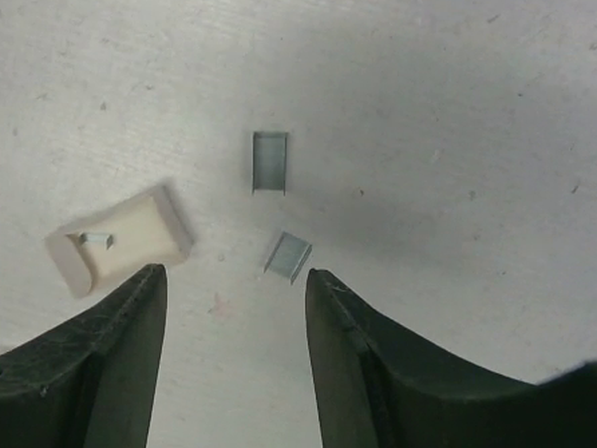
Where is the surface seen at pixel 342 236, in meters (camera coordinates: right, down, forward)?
(0.017, 0.005, 0.217)

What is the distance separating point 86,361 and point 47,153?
0.155 meters

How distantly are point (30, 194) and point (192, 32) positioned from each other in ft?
0.316

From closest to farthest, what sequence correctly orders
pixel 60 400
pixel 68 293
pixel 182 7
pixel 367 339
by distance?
pixel 60 400
pixel 367 339
pixel 182 7
pixel 68 293

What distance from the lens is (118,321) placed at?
96 millimetres

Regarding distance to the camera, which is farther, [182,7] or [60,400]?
[182,7]

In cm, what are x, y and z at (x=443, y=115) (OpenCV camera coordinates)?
(5.3, -4.0, 20.0)

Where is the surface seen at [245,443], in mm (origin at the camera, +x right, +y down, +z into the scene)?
(-26, 106, 254)

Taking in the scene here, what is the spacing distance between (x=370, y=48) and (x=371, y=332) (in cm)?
12.7

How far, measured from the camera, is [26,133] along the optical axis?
20.2cm

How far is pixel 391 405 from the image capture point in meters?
0.069

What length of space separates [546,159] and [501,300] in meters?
0.060

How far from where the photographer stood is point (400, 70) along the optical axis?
194 mm

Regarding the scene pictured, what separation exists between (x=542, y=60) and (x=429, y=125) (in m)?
0.044

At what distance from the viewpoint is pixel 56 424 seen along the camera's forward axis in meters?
0.060

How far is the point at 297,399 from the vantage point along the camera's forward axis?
0.245 meters

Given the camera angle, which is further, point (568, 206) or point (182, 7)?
point (568, 206)

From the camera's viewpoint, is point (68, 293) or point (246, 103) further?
point (68, 293)

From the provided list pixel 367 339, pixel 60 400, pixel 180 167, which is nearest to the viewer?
pixel 60 400

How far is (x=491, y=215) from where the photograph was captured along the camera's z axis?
0.700ft

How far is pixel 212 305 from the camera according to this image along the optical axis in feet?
0.749

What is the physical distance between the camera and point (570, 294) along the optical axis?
0.738 ft
